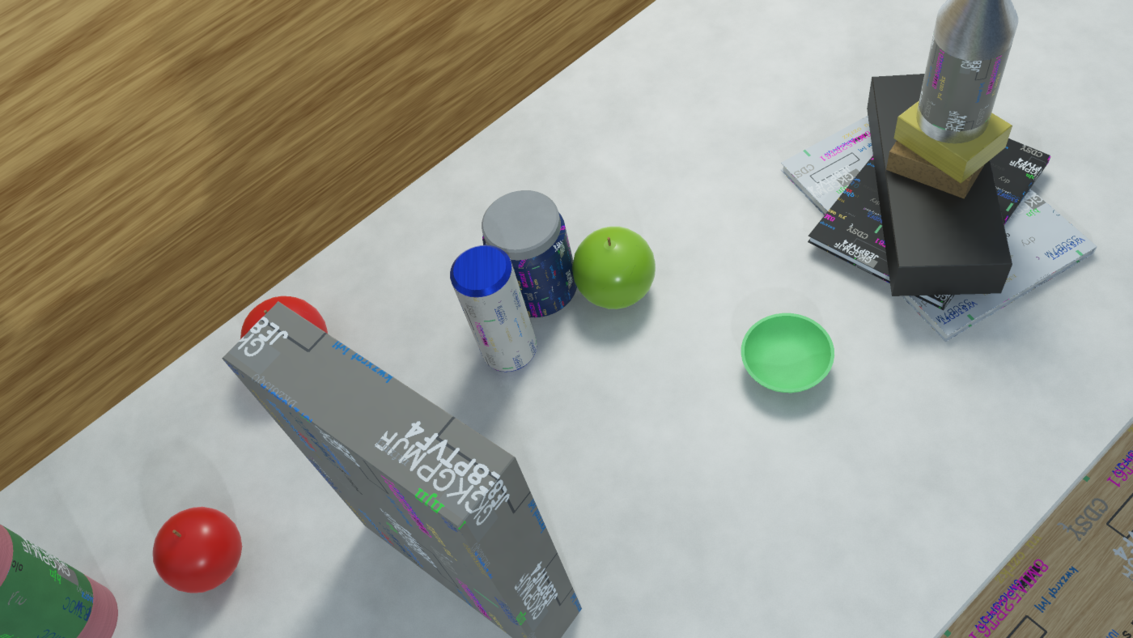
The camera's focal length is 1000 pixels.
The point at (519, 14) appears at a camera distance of 151.6 centimetres.
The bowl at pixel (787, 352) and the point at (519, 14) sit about 83.3 centimetres from each other.
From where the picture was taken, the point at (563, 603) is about 76.0 centimetres away.
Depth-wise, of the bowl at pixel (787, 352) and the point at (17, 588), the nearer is the point at (17, 588).
